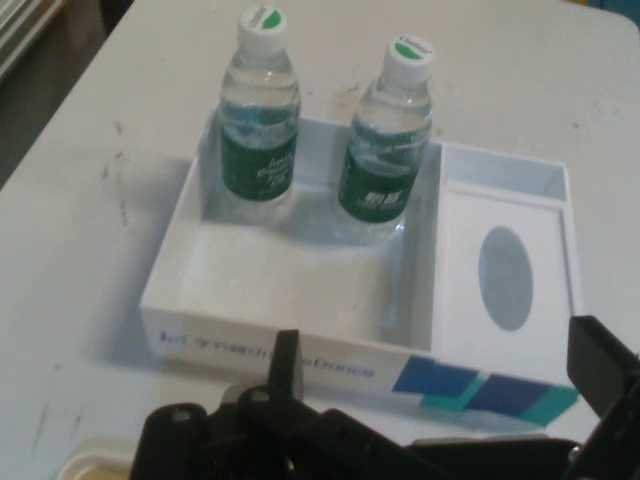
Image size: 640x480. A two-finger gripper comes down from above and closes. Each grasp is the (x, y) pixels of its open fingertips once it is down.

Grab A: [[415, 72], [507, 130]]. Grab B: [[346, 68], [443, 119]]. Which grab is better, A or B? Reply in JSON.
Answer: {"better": "B", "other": "finger_hits_object"}

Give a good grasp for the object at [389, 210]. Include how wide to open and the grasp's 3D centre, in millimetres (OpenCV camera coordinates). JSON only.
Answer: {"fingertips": [[355, 73], [447, 103]], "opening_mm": 66, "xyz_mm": [54, -102, 412]}

